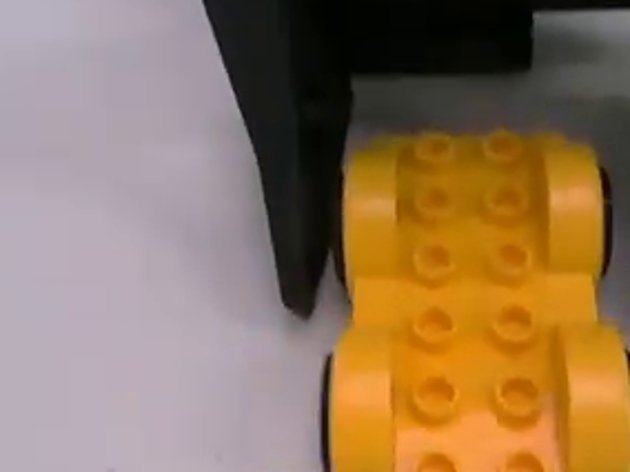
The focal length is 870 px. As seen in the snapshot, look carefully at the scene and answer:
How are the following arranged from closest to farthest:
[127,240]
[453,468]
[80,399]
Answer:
[453,468]
[80,399]
[127,240]

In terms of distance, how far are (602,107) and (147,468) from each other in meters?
0.150

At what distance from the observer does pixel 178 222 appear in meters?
0.226

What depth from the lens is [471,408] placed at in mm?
162

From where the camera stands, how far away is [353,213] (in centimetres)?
18.4

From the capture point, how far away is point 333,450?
0.157 metres

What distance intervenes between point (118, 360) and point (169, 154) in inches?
2.51

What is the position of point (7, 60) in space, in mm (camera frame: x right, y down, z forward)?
(-92, -52, 271)

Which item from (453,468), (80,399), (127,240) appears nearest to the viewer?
(453,468)

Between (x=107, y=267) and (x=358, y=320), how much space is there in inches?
2.94

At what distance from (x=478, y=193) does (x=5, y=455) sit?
0.119 metres

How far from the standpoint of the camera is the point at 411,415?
6.36 inches

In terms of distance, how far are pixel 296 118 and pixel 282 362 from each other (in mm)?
55

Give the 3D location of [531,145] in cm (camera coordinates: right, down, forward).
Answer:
(4.8, -2.0, 19.0)

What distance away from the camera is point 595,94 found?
0.777 feet

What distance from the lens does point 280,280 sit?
196mm

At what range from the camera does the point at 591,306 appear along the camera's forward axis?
0.568 ft

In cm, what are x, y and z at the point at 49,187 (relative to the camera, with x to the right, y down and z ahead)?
(-7.1, -1.3, 23.8)

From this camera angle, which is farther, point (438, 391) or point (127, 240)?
point (127, 240)

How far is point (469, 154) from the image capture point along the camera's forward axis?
19.4 centimetres

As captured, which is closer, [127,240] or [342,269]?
[342,269]

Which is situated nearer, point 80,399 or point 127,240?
point 80,399
